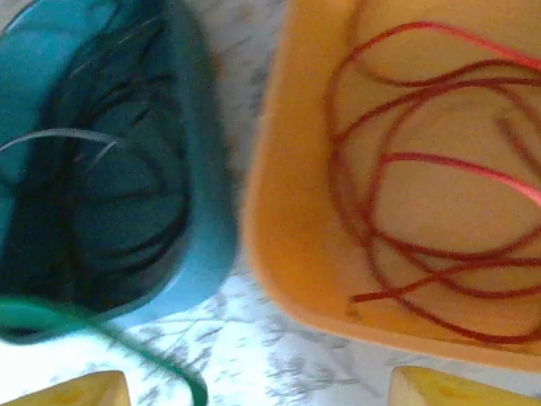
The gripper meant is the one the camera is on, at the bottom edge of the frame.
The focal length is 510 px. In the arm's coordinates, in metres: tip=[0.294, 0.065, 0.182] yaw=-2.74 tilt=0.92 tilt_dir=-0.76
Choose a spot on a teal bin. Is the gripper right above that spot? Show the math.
Teal bin: at (108, 216)
Spot straight below the gripper: (431, 396)
Gap right in the image ≈ -0.198 m
Gap up in the image ≈ 0.122 m
Image right, in the arm's axes = (cos(yaw), sin(yaw)) = (cos(-2.74), sin(-2.74)) = (-0.920, -0.391)
Image up, in the arm's axes = (-sin(yaw), cos(yaw)) = (0.391, -0.920)
Move = gap right × image right + gap up × image up = -0.198 × (-0.920, -0.391) + 0.122 × (0.391, -0.920) = (0.230, -0.035) m
Target = tip + move = (0.294, 0.065) + (0.230, -0.035) = (0.524, 0.030) m
Distance to move = √(0.230² + (-0.035)²) = 0.233 m
Lined up (within 0.02 m)? 0.233 ≥ 0.02, so no
